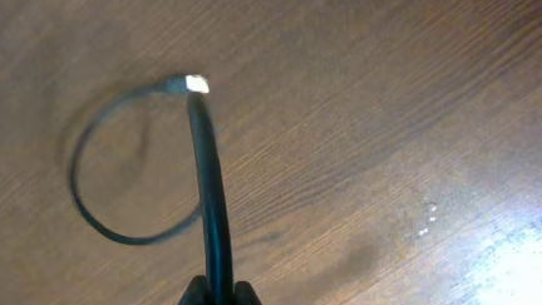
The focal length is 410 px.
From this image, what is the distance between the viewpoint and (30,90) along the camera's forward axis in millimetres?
365

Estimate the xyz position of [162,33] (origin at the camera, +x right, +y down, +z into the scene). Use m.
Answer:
(-0.097, -0.106, 0.354)

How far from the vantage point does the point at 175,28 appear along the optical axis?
0.35m

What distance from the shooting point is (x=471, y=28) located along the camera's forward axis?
33.5 cm

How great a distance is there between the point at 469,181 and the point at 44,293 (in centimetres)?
38.8

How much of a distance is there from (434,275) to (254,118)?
7.58 inches

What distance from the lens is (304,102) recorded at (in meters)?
0.34

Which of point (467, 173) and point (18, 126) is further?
point (18, 126)

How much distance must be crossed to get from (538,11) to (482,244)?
182 millimetres

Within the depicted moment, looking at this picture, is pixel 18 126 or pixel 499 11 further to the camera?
pixel 18 126

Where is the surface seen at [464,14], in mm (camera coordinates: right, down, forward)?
(150, -108, 335)

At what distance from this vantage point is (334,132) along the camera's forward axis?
34.3 centimetres

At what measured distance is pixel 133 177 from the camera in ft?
1.17

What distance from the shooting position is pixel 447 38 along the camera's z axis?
0.34 metres

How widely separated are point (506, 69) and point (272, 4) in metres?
0.19

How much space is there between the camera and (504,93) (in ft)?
1.09

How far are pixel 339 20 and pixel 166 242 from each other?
24.1 centimetres

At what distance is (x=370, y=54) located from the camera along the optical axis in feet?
1.12

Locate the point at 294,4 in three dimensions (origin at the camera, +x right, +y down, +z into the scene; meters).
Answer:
(0.018, -0.124, 0.345)

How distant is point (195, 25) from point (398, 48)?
0.559 feet
